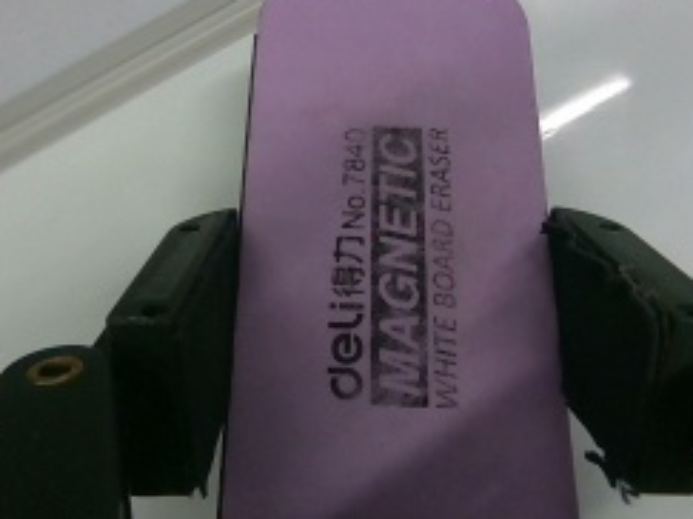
Input: I need to know: is the purple magnetic eraser at <392, 309> nearer the camera than the spot at <81, 397> is? (Y/N)
Output: N
Input: Is the gap between the camera and the spot at <166, 78> smaller than 62 millimetres? (Y/N)
Output: N
Input: Work out which of the spot at <86, 335> and the spot at <443, 115> is closer to the camera.
Output: The spot at <443, 115>
Input: Please give distance of the spot at <166, 78> from the purple magnetic eraser at <392, 309>. Use millimeters. A rough figure will do. Spell it out.
Output: Ninety-eight millimetres
Input: Is the camera more than 60 millimetres away from the spot at <400, 437>? (Y/N)
Output: Y
Input: What's the range from the camera to the spot at <685, 297>? Use millimeters. A rough figure will do. Spell it out.
Output: Seventy millimetres
Input: Guess how far the spot at <420, 474> is from the lens. Use millimeters. A rough figure will do. Spell it out.
Output: Eighty millimetres
